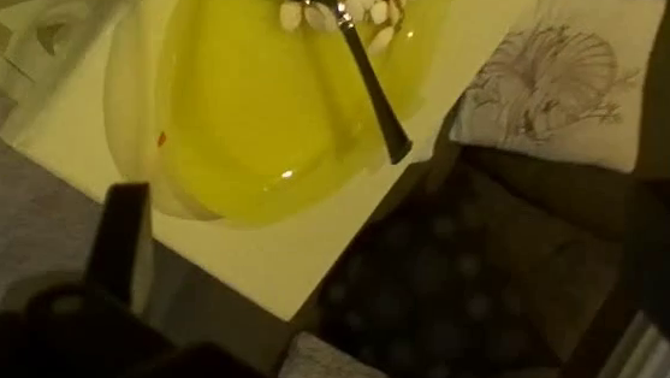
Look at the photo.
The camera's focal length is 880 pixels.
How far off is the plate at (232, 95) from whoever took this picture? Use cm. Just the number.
41.9
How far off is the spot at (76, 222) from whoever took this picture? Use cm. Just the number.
195.6
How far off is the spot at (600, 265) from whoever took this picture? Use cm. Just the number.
177.2
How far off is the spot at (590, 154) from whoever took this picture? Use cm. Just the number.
164.6
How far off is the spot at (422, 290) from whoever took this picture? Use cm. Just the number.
192.2
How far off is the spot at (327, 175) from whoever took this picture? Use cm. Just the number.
48.3
